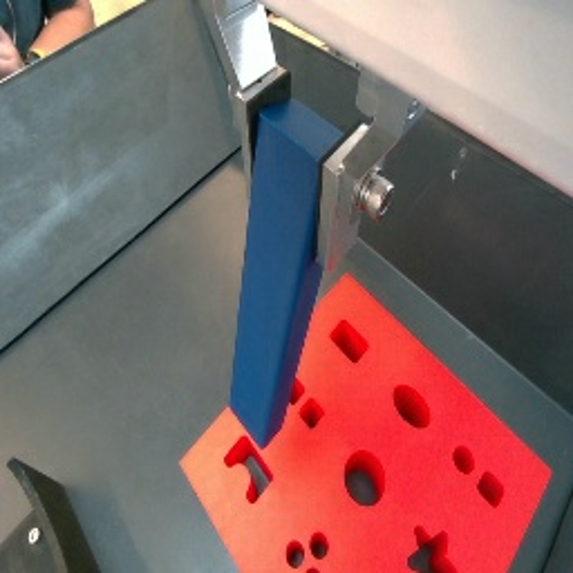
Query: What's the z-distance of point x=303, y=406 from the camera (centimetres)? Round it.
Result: roughly 33 cm
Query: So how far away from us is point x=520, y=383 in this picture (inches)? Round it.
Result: roughly 15 in
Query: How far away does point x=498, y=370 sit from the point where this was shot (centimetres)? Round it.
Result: roughly 39 cm
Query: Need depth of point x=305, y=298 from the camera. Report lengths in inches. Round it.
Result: roughly 6 in
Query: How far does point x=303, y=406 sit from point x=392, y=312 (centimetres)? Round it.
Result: roughly 16 cm
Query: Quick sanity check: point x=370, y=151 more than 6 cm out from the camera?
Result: yep
